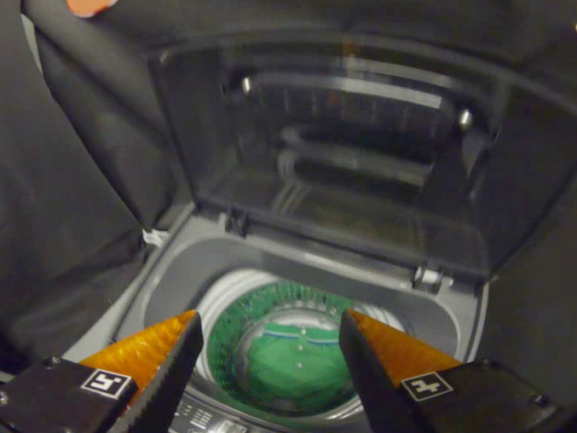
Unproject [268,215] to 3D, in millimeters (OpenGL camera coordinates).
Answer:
(-24, 2, -328)

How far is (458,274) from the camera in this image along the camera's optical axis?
0.896 feet

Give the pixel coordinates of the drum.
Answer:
[237, 300]

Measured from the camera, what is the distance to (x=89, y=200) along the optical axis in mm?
799

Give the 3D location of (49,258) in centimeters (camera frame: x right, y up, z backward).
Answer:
(-87.1, -17.8, -73.4)

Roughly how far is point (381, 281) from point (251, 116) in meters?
0.243

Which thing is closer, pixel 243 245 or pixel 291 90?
pixel 291 90

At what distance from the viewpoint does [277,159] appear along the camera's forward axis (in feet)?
0.825

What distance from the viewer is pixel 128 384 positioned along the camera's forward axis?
2.48 inches

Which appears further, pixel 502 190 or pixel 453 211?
pixel 453 211

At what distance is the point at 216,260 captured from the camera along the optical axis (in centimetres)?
38.2

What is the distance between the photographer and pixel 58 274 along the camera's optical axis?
0.772 meters

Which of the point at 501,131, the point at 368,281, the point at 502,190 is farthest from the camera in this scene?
the point at 368,281

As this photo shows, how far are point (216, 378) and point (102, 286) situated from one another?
88.1 cm

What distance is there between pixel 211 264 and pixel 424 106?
343 mm

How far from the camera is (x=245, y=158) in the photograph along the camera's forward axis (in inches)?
10.43

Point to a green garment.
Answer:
(292, 372)

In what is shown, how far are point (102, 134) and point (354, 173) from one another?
2.853ft

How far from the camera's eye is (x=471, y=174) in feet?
0.592

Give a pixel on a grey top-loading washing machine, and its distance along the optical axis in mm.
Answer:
[168,275], 335 mm
